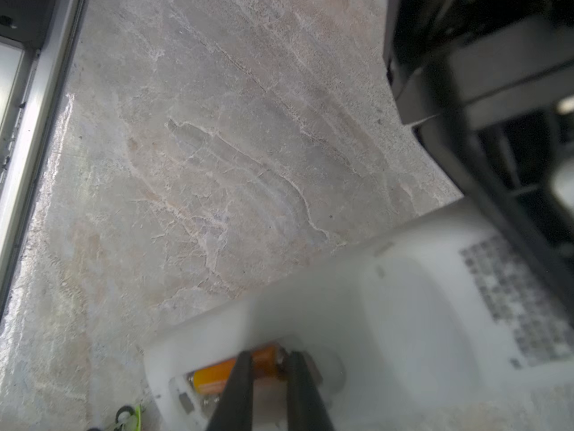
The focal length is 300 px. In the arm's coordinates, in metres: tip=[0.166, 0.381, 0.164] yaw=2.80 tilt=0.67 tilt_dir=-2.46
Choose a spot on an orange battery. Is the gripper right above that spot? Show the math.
Orange battery: pixel (208, 378)
Where the gripper would land: (264, 366)
Offset right in the picture ≈ -0.014 m
Offset up in the picture ≈ -0.009 m
Picture right, in the arm's axes = (cos(yaw), sin(yaw)) = (cos(2.80), sin(2.80)) = (-0.942, 0.335)
Picture up, in the arm's axes = (-sin(yaw), cos(yaw)) = (-0.335, -0.942)
Move = offset right × picture right + offset up × picture up = -0.014 × (-0.942, 0.335) + (-0.009) × (-0.335, -0.942) = (0.016, 0.004) m
Target = tip + move = (0.166, 0.381) + (0.016, 0.004) = (0.182, 0.385) m
Length of the move = √(0.016² + 0.004²) = 0.016 m
Lined up (within 0.02 m)? 0.016 < 0.02, so yes
